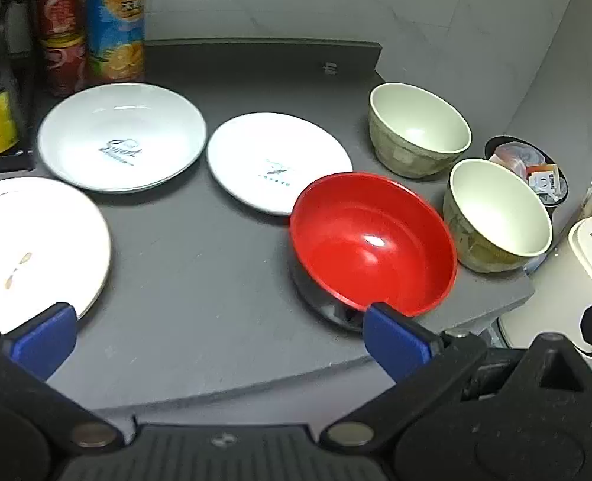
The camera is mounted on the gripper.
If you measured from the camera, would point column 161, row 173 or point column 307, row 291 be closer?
point column 307, row 291

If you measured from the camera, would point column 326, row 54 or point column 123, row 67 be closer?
point column 123, row 67

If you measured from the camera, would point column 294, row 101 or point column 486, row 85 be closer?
point column 294, row 101

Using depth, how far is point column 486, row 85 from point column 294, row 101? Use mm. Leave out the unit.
582

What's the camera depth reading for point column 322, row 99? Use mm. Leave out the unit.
673

